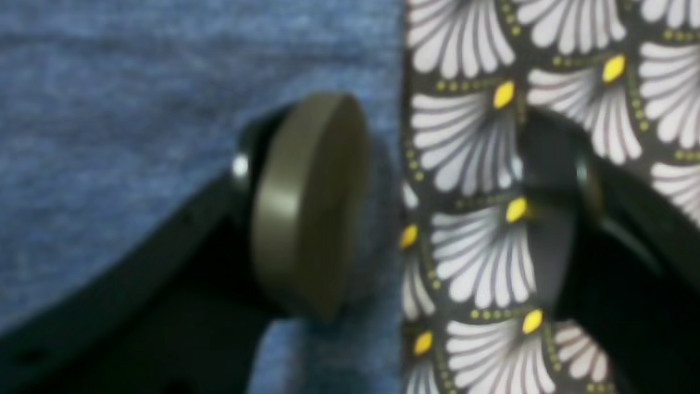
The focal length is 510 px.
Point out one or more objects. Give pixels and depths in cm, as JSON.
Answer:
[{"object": "T-shirt", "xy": [71, 106], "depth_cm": 11.8}]

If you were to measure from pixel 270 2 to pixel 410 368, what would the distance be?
3.45 inches

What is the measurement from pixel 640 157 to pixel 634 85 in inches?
0.65

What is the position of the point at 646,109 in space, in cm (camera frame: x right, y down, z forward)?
(6.8, -2.0, 10.6)

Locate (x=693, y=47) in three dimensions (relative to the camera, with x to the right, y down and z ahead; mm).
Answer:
(78, -34, 103)

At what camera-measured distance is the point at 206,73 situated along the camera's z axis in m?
0.115

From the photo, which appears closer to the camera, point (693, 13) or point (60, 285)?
point (693, 13)

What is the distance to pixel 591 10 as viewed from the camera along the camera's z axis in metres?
0.103

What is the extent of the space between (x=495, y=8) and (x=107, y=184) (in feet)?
0.304

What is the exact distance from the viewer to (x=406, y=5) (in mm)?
107

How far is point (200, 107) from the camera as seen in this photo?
4.61 inches

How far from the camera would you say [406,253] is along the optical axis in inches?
4.56

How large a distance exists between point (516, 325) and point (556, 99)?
5.4cm

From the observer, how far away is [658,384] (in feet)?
0.219

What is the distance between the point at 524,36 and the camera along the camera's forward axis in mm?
105

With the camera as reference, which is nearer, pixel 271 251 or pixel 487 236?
pixel 271 251

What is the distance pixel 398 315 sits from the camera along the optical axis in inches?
4.63
